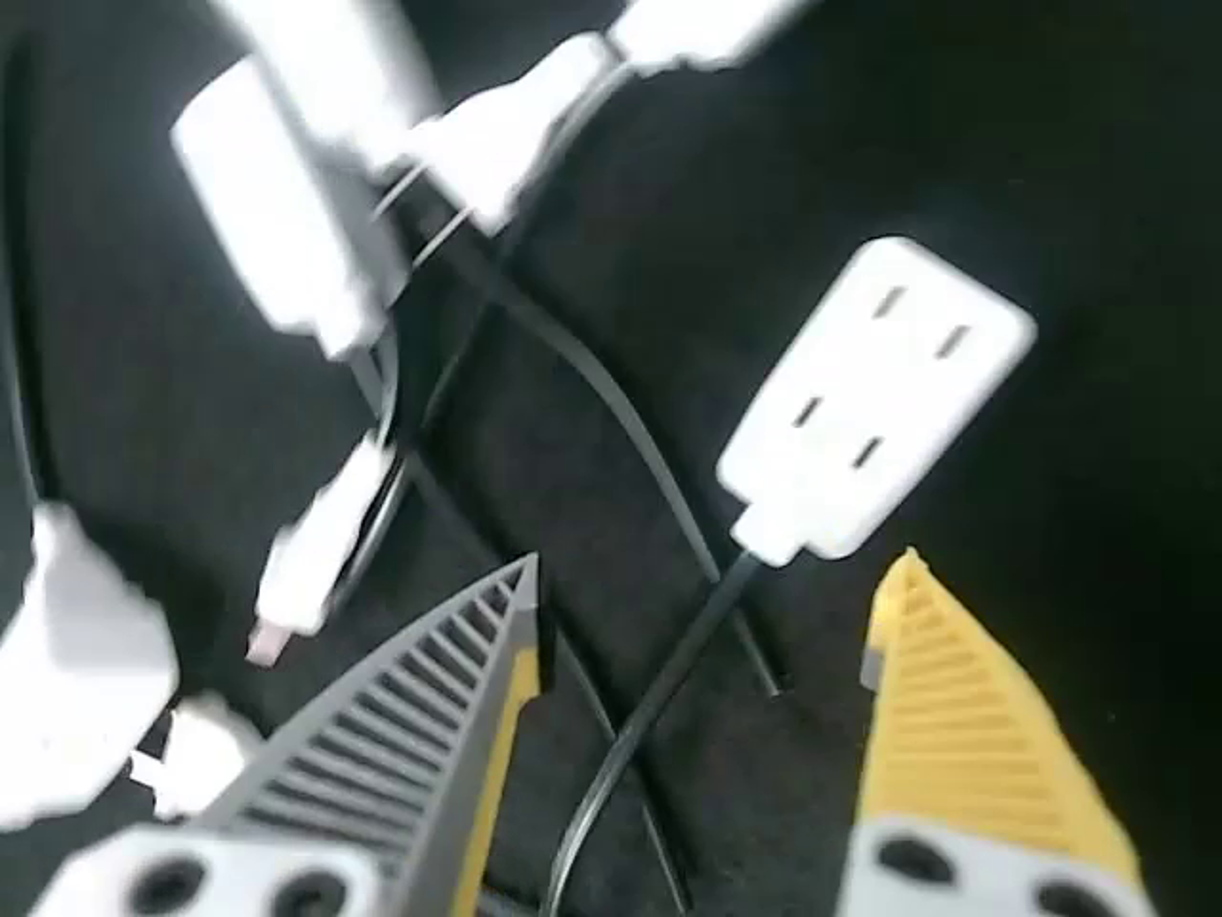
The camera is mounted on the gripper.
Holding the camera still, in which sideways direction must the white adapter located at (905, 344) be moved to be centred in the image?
left

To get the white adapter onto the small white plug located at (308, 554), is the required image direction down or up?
down

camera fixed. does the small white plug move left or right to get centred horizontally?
right

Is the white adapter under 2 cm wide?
no

